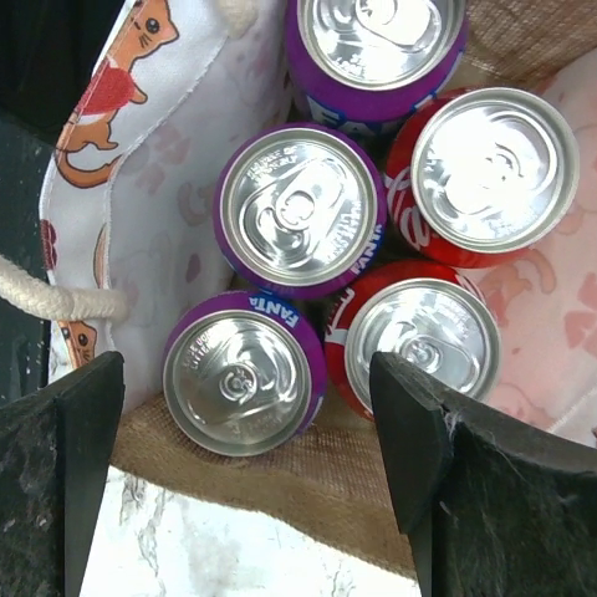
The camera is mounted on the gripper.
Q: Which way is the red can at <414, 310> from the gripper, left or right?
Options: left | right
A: right
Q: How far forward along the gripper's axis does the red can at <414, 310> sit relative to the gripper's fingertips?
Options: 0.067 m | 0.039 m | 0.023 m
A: 0.023 m
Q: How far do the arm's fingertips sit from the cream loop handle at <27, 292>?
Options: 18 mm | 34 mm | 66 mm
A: 66 mm
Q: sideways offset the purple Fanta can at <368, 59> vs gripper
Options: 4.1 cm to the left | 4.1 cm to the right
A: 4.1 cm to the right
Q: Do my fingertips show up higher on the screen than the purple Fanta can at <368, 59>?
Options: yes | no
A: no
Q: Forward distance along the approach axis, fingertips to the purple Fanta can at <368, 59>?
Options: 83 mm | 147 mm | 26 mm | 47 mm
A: 83 mm
